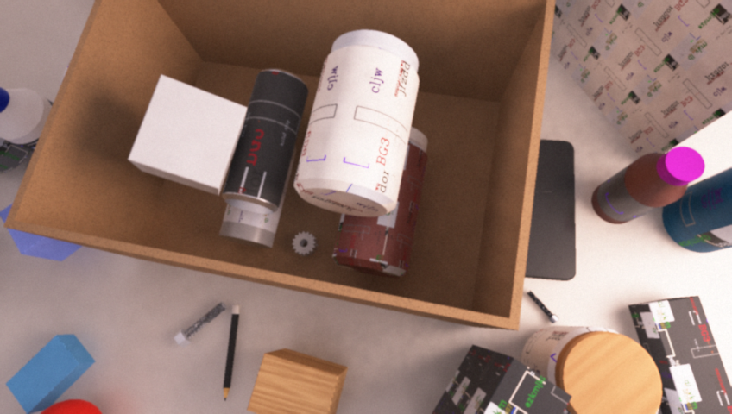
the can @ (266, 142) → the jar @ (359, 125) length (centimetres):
10.6
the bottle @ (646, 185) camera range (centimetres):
37.7
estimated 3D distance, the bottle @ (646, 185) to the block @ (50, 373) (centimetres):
59.5
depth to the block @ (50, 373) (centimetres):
44.1
